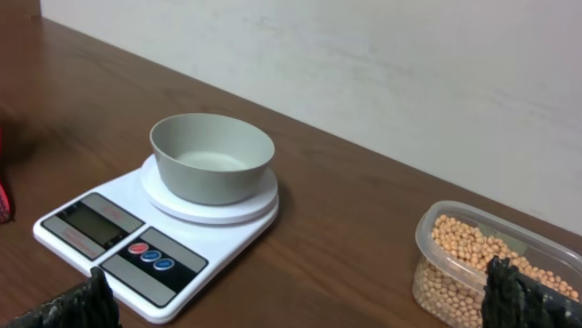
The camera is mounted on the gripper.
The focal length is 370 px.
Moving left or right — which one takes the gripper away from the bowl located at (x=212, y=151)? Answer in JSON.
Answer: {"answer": "right"}
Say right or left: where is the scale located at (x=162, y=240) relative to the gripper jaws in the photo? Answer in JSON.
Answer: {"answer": "left"}
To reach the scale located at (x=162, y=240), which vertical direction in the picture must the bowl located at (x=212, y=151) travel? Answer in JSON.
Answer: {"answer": "down"}
